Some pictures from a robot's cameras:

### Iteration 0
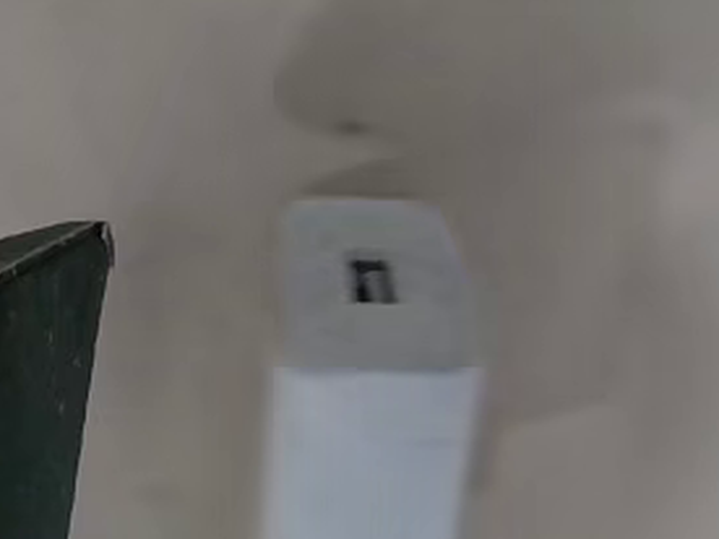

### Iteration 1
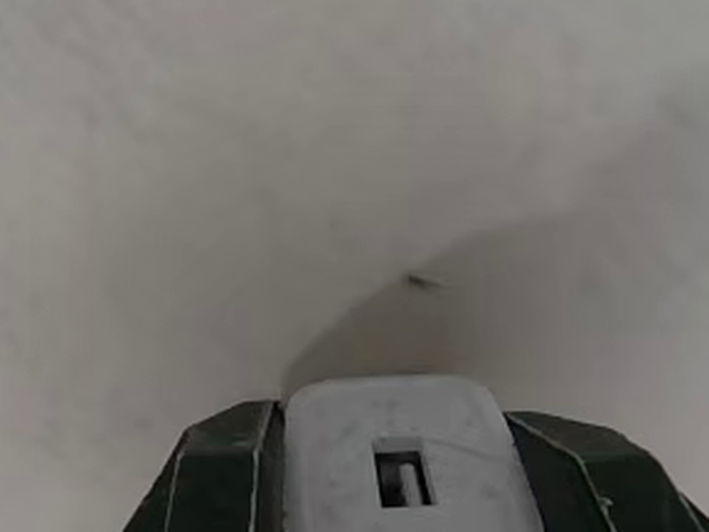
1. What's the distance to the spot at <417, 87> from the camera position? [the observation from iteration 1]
It's about 97 mm away.
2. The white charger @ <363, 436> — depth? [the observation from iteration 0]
It's about 109 mm away.
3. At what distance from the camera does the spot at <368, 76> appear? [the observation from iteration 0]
128 mm.
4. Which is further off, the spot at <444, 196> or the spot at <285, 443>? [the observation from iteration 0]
The spot at <444, 196> sits farther back.
